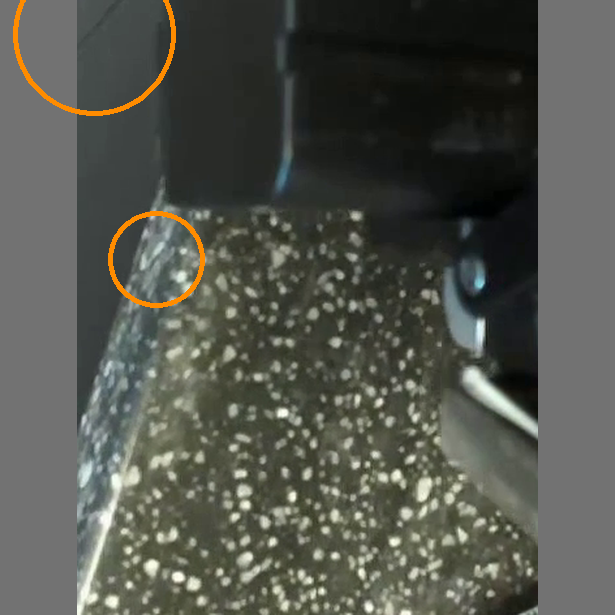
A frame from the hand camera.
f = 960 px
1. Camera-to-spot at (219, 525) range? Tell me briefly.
Looks like 0.185 m.
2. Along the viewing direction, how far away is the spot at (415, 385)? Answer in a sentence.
The camera is 0.199 m from the spot at (415, 385).
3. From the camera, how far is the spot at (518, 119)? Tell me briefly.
Approximately 0.131 m.
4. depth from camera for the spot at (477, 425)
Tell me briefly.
0.122 m or so.
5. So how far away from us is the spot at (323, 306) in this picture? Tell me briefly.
Roughly 0.190 m.
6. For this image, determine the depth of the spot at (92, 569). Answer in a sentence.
The depth is 0.178 m.
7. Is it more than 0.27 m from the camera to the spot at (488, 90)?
no
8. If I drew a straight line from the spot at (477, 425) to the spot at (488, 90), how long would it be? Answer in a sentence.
It comes to 0.046 m.
